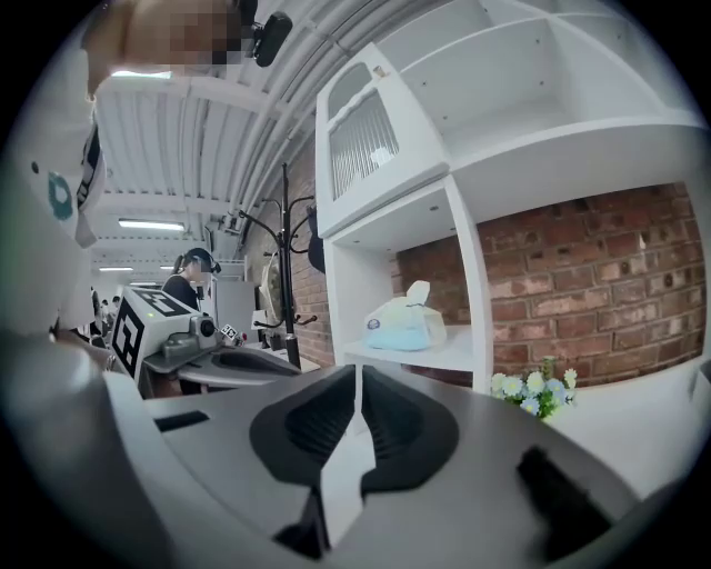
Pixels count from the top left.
Depth reading at point [236, 273]? Use a full sentence.
The estimated depth of point [236, 273] from the camera is 2.60 m.
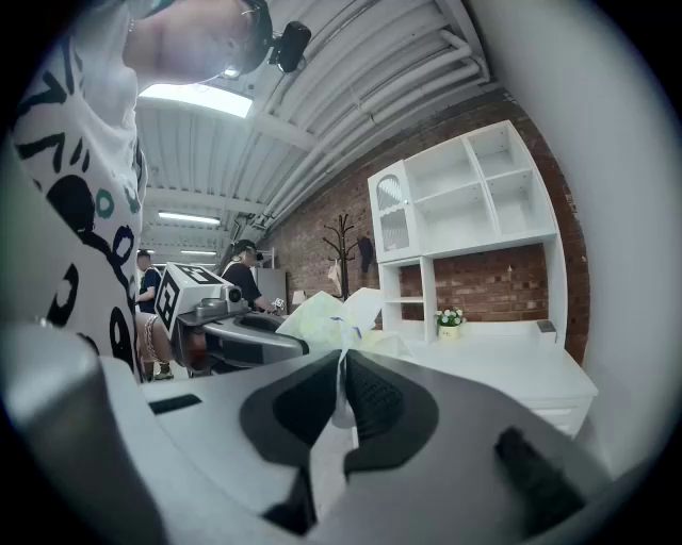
Depth reading at point [258, 237]? Use a full sentence.
The estimated depth of point [258, 237] from the camera is 3.90 m.
